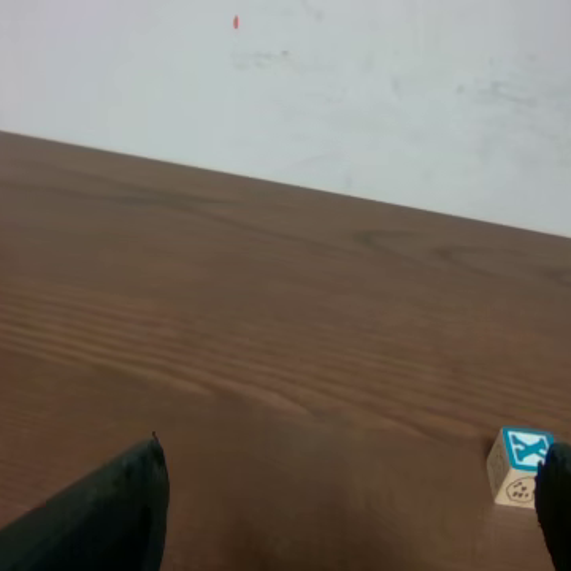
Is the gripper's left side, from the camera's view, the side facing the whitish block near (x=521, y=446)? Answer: no
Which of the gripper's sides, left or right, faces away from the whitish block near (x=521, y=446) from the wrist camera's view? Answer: left
